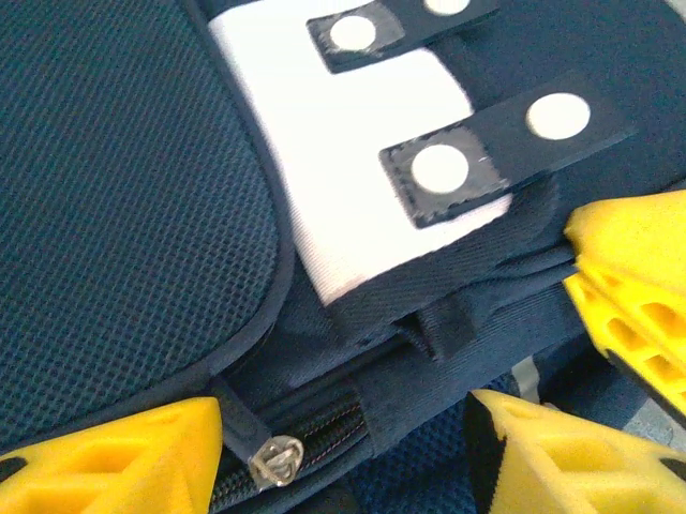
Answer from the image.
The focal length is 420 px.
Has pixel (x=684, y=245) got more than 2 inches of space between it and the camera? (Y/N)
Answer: Y
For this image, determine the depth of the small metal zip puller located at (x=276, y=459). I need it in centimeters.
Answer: 9.8 centimeters
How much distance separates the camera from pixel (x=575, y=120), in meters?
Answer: 0.110 meters
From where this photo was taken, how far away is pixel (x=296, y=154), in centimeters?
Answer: 11.6 centimeters
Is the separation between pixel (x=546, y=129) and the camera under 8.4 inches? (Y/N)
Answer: Y
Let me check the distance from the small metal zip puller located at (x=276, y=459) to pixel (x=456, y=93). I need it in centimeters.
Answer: 11.0 centimeters
